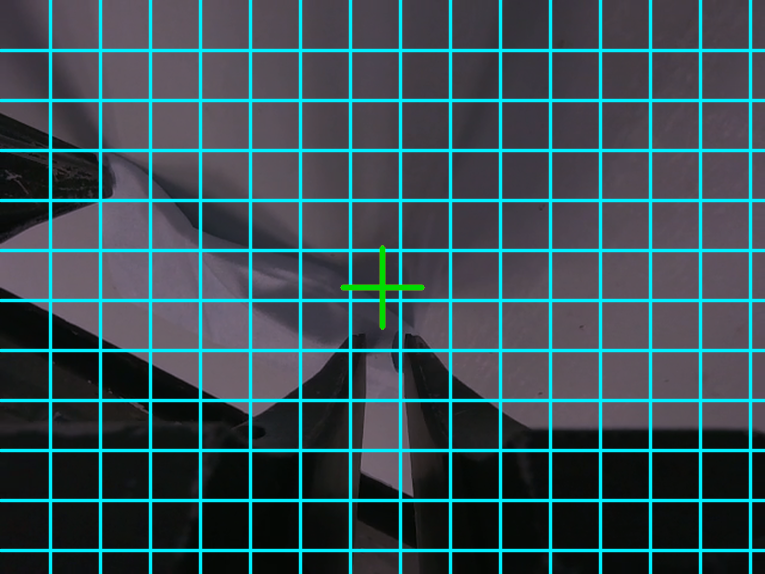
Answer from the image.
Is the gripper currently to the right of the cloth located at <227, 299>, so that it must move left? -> Yes
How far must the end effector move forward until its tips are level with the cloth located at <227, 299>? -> About 33 mm along the axis.
